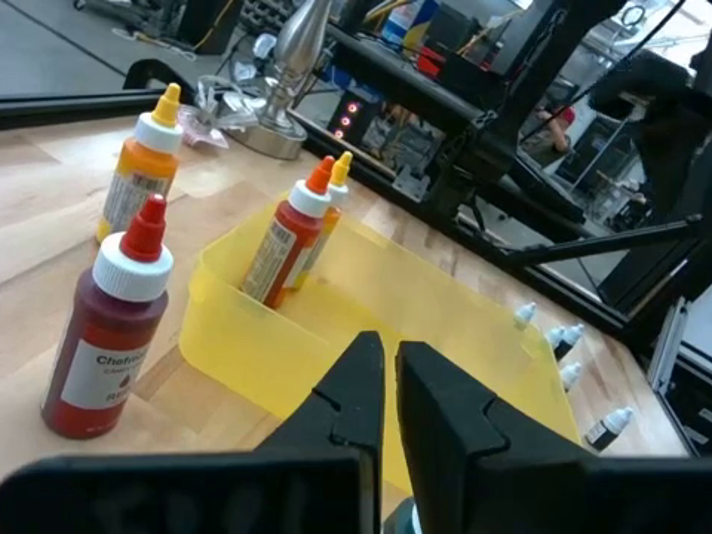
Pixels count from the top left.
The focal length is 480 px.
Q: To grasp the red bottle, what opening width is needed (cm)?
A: 3.3 centimetres
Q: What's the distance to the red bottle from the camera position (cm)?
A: 19.5 centimetres
